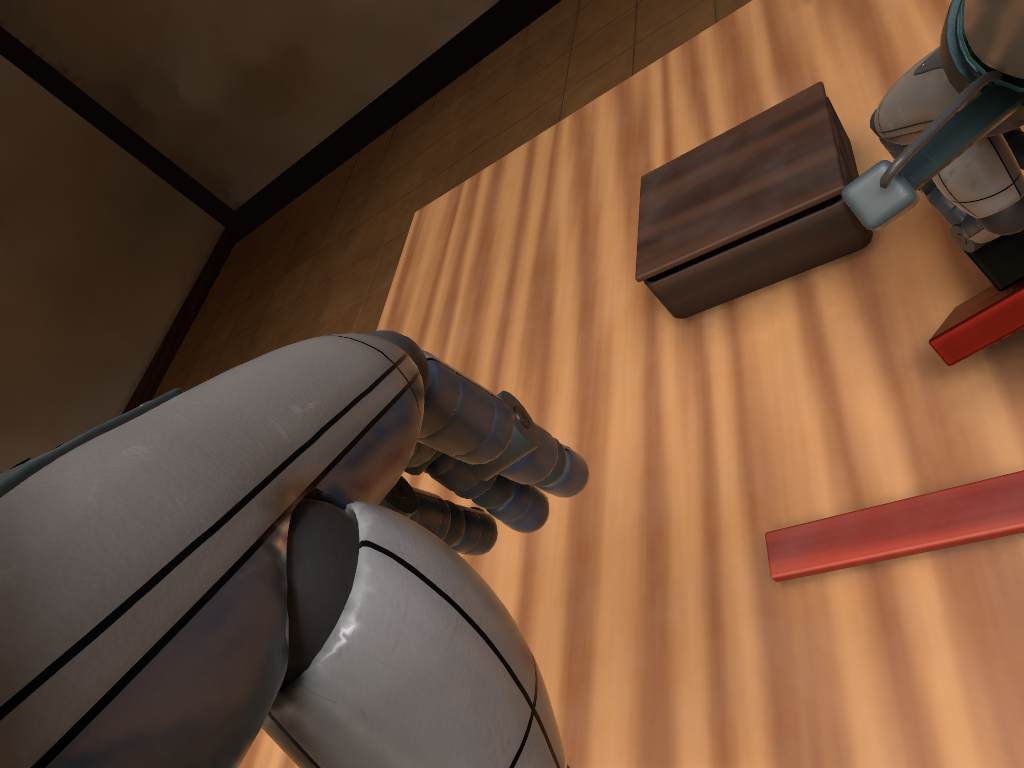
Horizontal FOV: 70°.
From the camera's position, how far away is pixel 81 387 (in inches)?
158.57

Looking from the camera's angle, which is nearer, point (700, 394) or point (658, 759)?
point (658, 759)

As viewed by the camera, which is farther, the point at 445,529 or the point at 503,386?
the point at 503,386

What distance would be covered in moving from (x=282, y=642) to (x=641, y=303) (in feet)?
1.961

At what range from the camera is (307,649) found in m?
0.077

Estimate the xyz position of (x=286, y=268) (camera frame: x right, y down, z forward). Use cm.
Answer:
(-123.7, -63.4, 398.3)

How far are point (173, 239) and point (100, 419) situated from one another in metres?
1.350

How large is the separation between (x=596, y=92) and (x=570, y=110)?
0.386 feet

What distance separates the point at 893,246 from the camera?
1.649 ft

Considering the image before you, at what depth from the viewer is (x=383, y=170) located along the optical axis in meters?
3.822

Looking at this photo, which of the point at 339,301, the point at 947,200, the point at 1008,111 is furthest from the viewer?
the point at 339,301

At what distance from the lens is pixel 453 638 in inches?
3.22

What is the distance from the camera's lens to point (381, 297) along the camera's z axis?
292.5 centimetres

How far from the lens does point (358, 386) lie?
105mm

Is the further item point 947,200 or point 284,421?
point 947,200

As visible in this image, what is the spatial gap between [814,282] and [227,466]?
20.67 inches

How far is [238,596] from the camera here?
0.068m

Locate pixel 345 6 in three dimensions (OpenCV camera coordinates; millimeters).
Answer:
(-988, -2239, 4306)

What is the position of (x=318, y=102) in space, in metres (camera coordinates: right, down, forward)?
(-1.292, -1.880, 4.849)

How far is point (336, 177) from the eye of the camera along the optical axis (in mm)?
4339

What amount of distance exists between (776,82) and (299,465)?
28.95 inches

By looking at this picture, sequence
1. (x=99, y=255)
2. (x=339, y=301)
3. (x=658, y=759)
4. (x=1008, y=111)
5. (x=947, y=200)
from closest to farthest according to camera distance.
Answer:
1. (x=1008, y=111)
2. (x=947, y=200)
3. (x=658, y=759)
4. (x=339, y=301)
5. (x=99, y=255)
